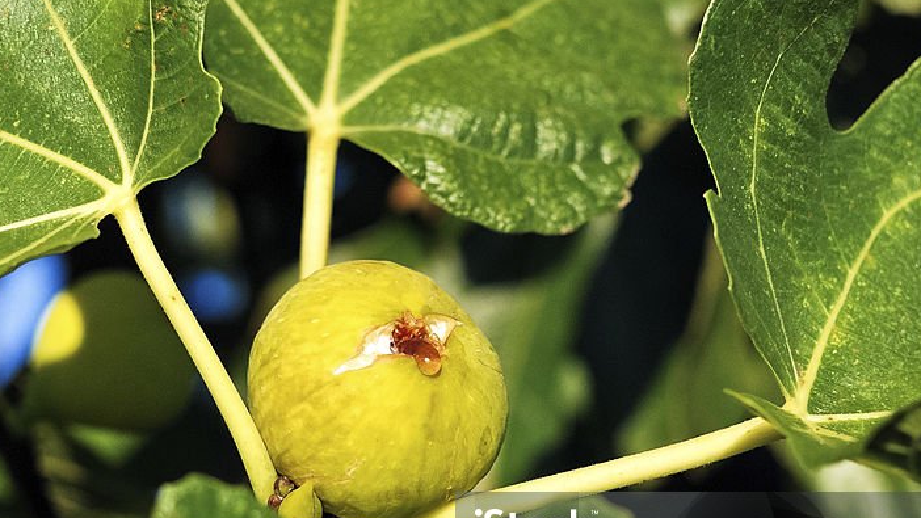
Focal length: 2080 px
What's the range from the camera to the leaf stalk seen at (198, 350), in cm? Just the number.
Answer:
37.9
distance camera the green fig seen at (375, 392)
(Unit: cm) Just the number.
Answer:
35.3
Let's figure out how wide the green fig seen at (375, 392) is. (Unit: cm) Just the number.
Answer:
4.6
